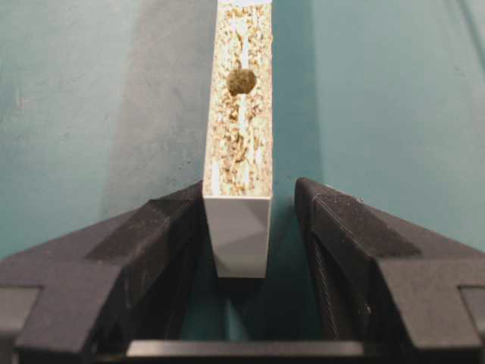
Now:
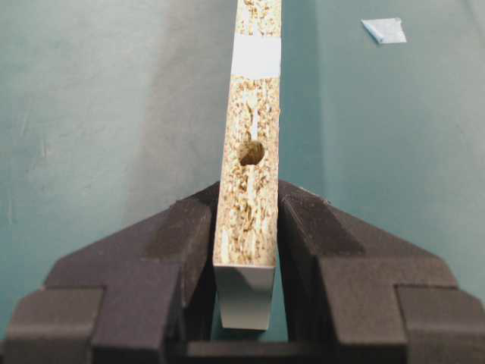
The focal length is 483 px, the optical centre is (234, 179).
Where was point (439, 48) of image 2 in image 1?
out of view
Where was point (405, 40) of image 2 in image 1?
out of view
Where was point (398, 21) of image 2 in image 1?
out of view
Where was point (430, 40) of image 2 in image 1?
out of view
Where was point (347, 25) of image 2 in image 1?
out of view
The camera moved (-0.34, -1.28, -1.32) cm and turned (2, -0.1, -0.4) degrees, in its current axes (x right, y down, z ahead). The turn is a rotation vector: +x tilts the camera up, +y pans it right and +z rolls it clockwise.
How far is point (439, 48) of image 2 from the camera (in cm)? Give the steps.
Same point in image 1: out of view, so can't triangulate
Depth ≈ 22.4 cm
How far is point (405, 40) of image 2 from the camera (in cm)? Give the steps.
Same point in image 1: out of view, so can't triangulate
Depth ≈ 23.1 cm
